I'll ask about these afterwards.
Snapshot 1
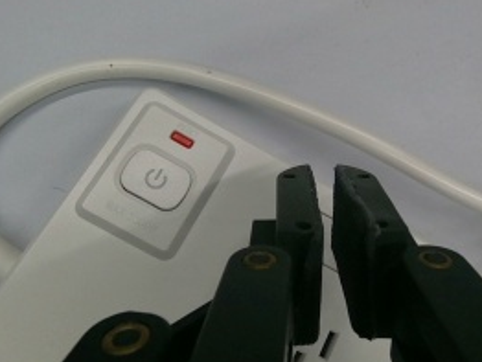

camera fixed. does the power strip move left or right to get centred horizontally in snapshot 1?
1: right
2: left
1
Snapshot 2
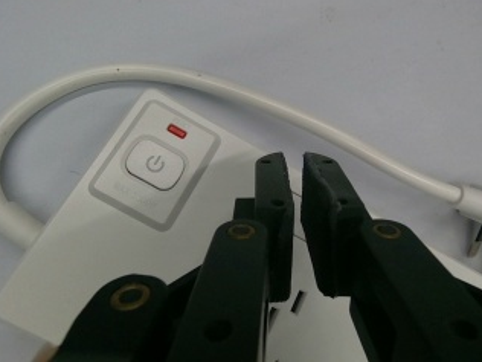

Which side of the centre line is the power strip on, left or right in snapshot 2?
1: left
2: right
1
